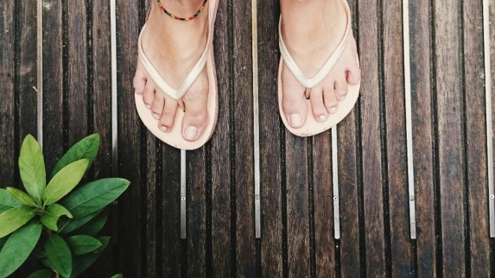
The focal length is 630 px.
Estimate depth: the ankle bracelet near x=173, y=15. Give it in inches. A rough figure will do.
28 in

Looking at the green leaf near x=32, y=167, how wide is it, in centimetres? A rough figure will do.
3 cm

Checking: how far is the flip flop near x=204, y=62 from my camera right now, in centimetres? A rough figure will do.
76 cm

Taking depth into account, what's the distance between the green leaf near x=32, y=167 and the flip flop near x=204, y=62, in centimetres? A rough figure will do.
23 cm

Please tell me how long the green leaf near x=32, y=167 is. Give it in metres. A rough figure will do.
0.07 m

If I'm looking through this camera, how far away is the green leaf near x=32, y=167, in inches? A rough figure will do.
27 in

